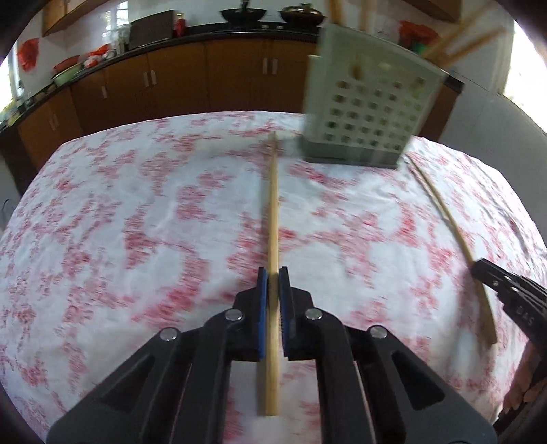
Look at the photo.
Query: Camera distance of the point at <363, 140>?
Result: The point at <363, 140> sits about 18.9 cm away.
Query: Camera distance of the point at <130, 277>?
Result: The point at <130, 277> sits about 11.6 cm away.
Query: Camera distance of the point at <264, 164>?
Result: The point at <264, 164> sits about 19.8 cm away.
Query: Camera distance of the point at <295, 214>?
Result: The point at <295, 214> sits about 16.2 cm away.
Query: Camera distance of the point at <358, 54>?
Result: The point at <358, 54> sits about 11.4 cm away.
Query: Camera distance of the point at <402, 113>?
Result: The point at <402, 113> sits about 16.0 cm away.
